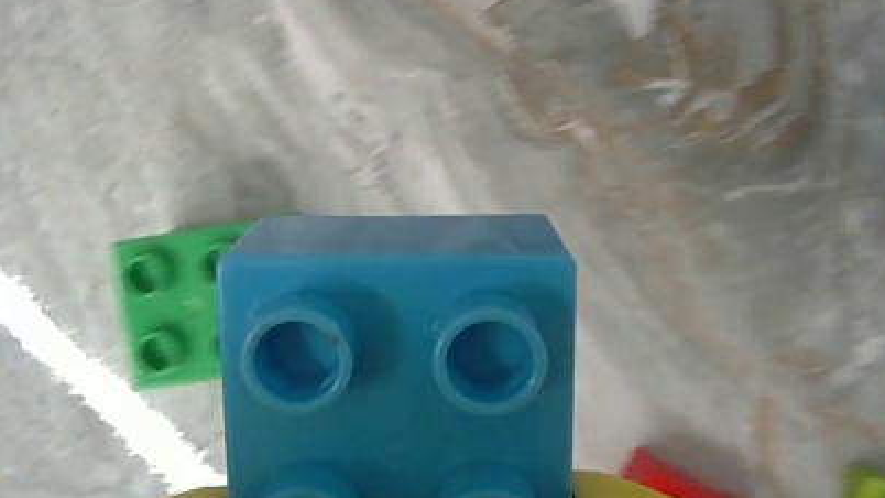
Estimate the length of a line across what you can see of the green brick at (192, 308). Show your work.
Physical size ≈ 3.3 cm
Edge pixels: (180, 230), (204, 382)
Size in pixels = √((204 − 180)² + (382 − 230)²) = 154 px
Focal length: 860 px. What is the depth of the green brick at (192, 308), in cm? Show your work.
Distance from the camera = focal length × physical size ÷ size in pixels = 860 × 3.3 ÷ 154 = 18.4 cm
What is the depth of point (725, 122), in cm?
20.6
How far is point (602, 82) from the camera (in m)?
0.208
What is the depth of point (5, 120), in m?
0.221
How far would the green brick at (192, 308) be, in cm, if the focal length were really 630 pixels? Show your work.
Distance from the camera = focal length × physical size ÷ size in pixels = 630 × 3.3 ÷ 154 = 13.5 cm
